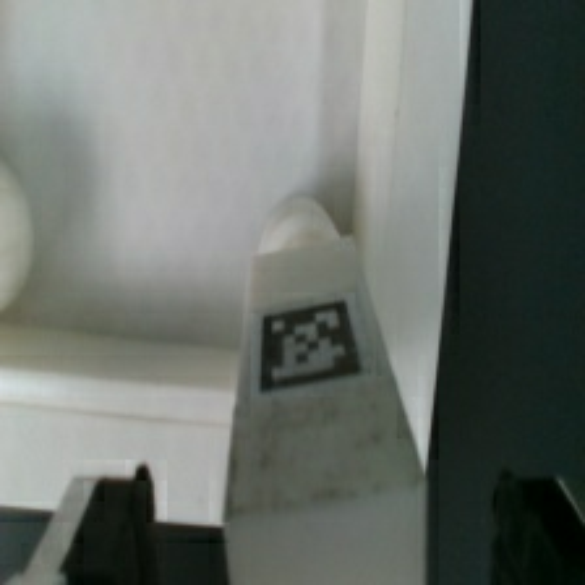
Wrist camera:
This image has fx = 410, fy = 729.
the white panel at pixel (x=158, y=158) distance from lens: 0.148 metres.
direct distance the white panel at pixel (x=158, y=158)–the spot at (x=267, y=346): 0.083 metres.
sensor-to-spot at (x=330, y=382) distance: 0.076 metres.
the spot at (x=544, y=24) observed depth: 0.151 metres.
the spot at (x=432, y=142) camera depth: 0.126 metres.
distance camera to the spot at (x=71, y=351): 0.143 metres.
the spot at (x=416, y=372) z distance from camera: 0.136 metres.
